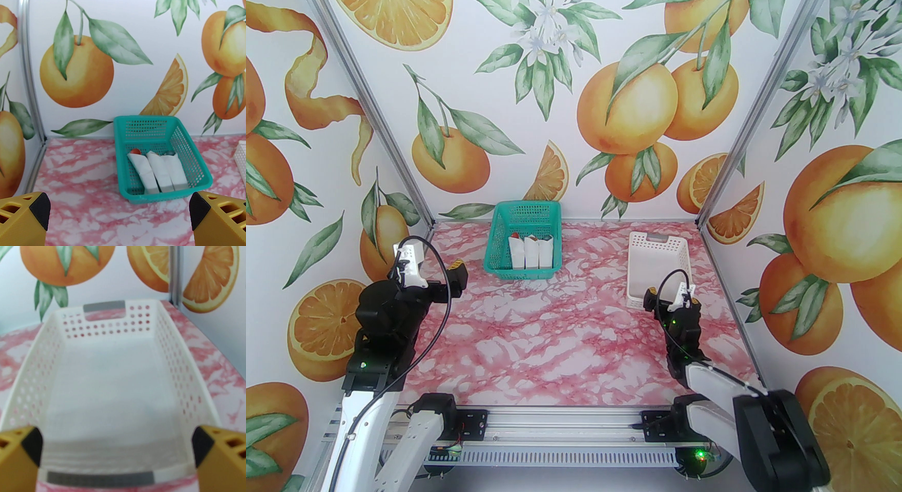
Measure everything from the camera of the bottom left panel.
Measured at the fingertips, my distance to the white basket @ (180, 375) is 5.9in.
